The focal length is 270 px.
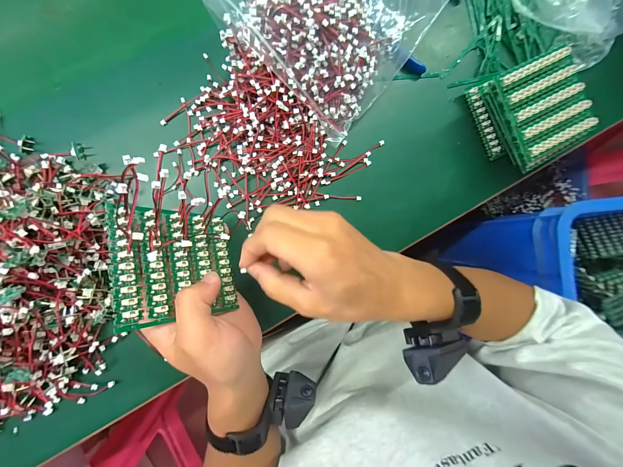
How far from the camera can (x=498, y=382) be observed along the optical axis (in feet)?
0.814

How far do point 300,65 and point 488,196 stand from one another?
0.791 ft

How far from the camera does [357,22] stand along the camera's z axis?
0.799 ft

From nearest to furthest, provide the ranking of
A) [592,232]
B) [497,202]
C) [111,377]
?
[111,377] < [592,232] < [497,202]

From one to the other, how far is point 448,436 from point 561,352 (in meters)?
0.123

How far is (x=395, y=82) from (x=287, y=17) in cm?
13.5

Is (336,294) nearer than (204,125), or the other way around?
(336,294)

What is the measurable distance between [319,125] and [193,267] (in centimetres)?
17.7

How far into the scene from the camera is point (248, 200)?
272 mm

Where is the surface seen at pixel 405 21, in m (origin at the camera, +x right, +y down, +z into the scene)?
(0.095, -0.215, 0.277)

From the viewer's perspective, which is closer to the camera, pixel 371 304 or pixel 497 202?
pixel 371 304

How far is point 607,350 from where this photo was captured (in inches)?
8.94

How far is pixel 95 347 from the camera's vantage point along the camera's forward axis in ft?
0.821

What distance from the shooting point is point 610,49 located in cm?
30.5

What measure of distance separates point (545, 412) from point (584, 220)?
0.479 meters

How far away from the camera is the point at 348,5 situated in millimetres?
235

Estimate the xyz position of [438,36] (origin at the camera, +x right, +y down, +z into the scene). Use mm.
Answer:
(140, -217, 301)

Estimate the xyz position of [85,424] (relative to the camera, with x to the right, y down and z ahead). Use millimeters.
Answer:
(-219, 185, 265)

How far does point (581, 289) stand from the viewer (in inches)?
19.79

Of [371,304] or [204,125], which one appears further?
[204,125]

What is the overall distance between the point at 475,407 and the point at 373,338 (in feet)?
0.433

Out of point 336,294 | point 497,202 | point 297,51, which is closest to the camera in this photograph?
point 336,294

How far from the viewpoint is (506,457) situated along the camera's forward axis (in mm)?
201
